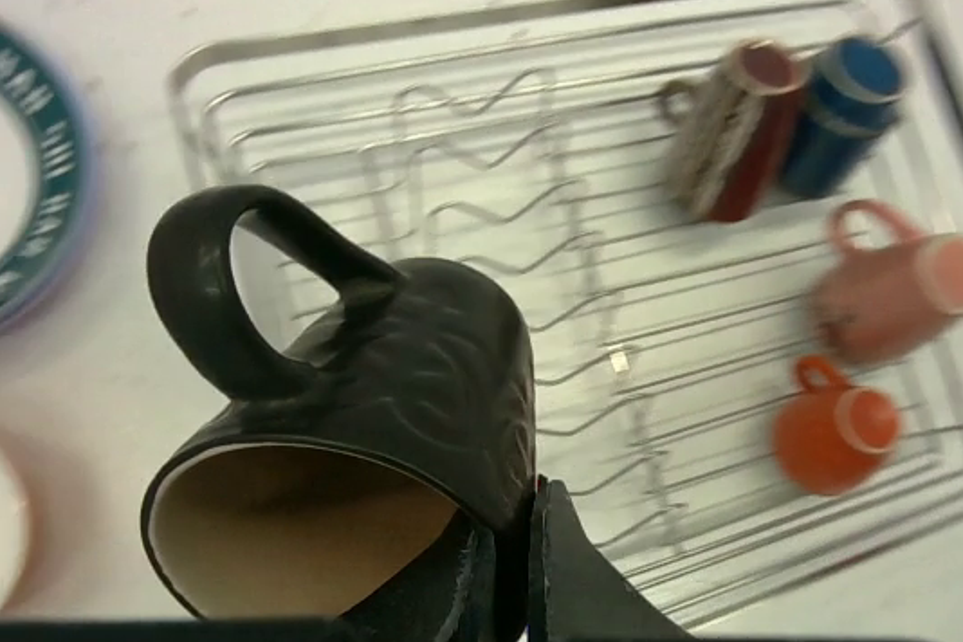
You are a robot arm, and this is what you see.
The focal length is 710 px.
Ignore everything else; how wide is the orange mug near [839, 430] in cm? Leave out the unit.
6.2

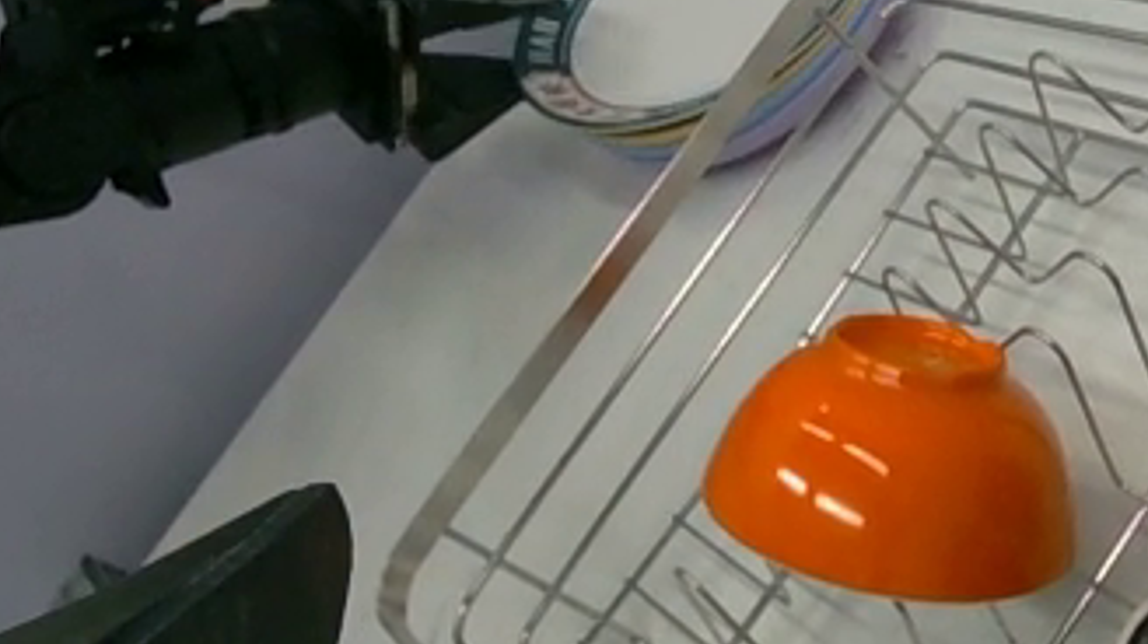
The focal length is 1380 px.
Ignore everything else; how wide is the orange bowl near [887, 463] in cm? Leave out the unit.
10.2

